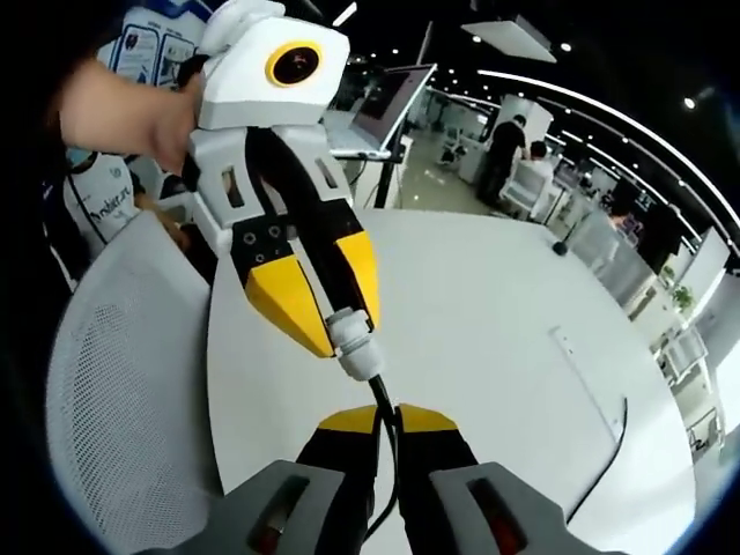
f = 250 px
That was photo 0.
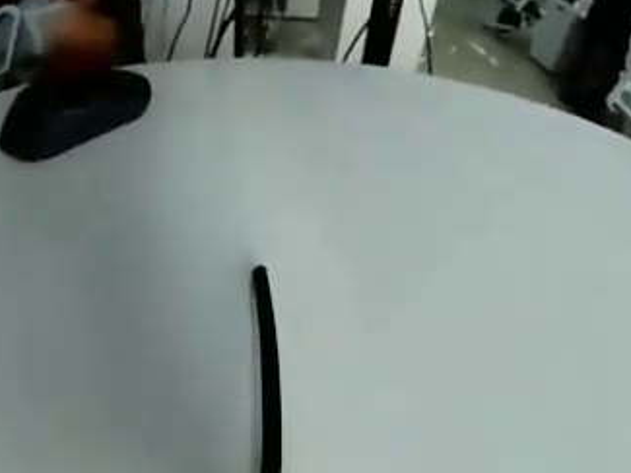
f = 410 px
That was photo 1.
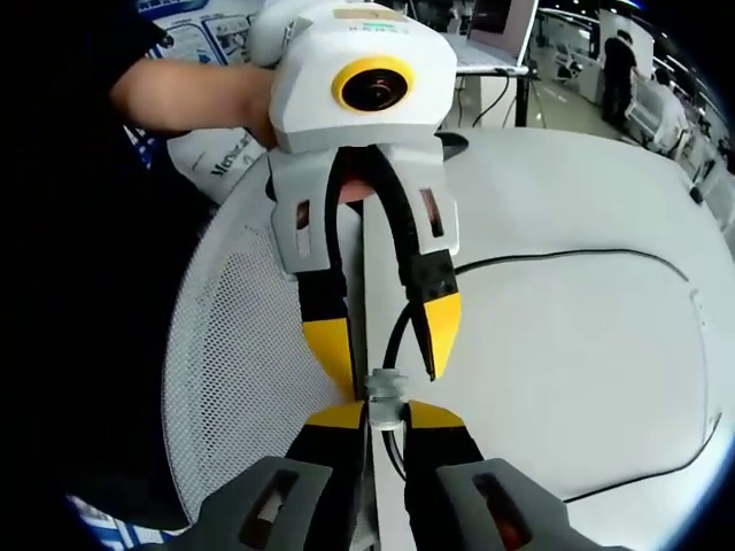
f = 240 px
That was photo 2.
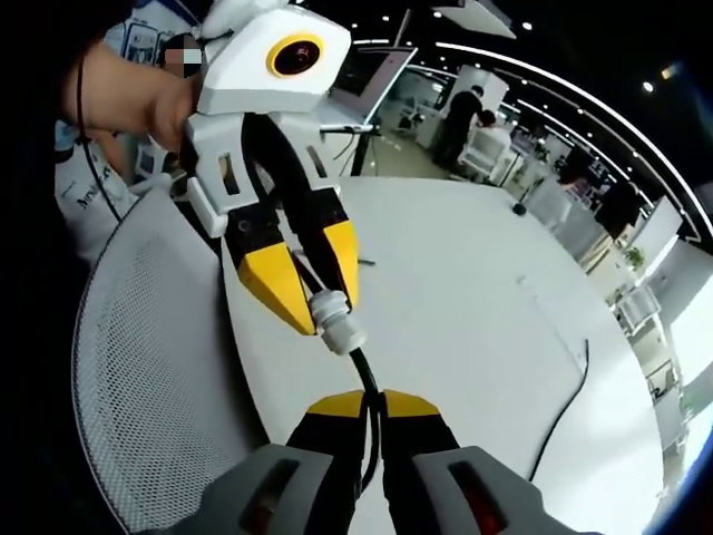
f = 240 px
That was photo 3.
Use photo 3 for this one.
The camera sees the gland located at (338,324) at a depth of 11 cm.
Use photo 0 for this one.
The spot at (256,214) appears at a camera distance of 9 cm.
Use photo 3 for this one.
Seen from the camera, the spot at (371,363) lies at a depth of 28 cm.
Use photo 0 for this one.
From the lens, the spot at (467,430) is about 25 cm away.
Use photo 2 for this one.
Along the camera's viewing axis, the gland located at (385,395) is 11 cm out.
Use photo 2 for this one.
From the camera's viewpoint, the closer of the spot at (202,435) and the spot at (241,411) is the spot at (202,435).
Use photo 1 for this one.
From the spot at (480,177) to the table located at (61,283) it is 25 cm.
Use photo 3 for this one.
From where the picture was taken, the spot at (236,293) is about 29 cm away.
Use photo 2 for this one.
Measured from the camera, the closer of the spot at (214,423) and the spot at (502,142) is the spot at (214,423).
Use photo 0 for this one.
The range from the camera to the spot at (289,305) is 9 cm.
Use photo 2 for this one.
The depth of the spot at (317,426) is 7 cm.
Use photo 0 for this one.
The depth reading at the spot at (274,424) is 21 cm.
